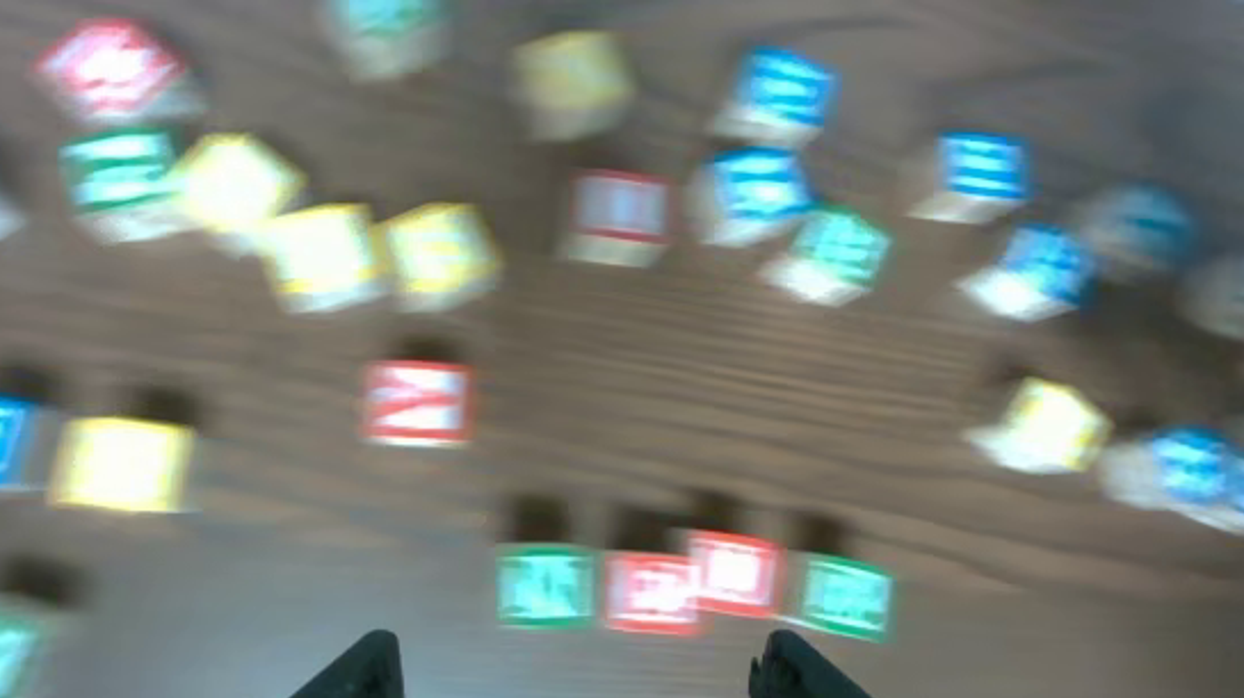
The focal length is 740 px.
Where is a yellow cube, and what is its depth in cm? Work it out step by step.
Pixel: (124, 457)
Opposite edges: (117, 510), (126, 417)
Span in the image = sqrt((126 - 117)**2 + (510 - 417)**2) = 93 px
Actual span ~ 3.2 cm
Distance from the camera = focal length * actual span / span in the image = 740 * 3.2 / 93 = 25.5 cm
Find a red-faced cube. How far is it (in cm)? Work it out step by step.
Pixel: (418, 391)
Opposite edges: (417, 361), (417, 445)
Span in the image = 445 - 361 = 84 px
Actual span ~ 3.2 cm
Distance from the camera = focal length * actual span / span in the image = 740 * 3.2 / 84 = 28.2 cm
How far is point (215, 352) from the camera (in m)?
0.29
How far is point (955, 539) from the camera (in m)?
0.35
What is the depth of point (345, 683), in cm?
7.7
